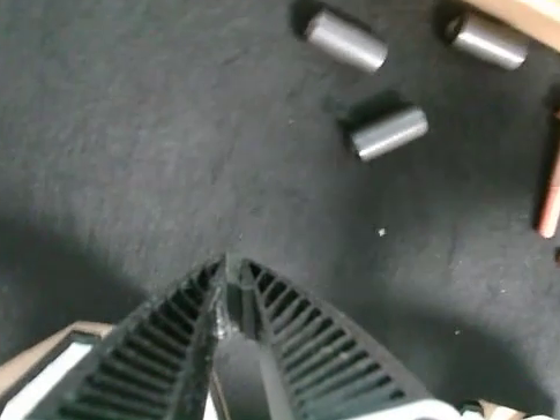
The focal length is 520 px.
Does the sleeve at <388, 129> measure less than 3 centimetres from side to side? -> Yes.
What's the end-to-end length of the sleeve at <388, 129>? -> 3.9 centimetres.
